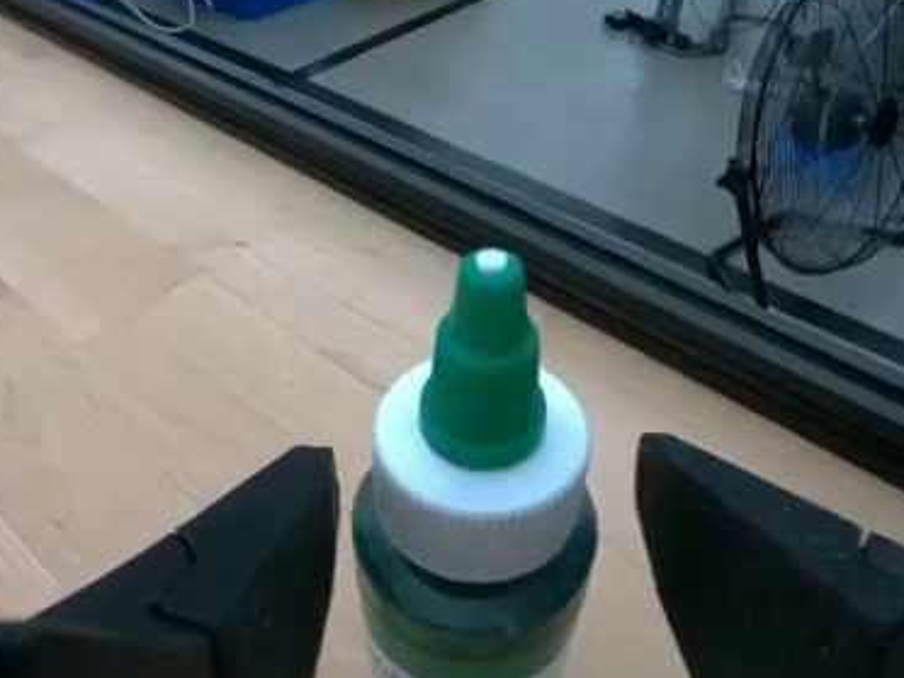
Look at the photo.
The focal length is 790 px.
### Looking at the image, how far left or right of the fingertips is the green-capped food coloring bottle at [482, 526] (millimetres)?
left 3 mm

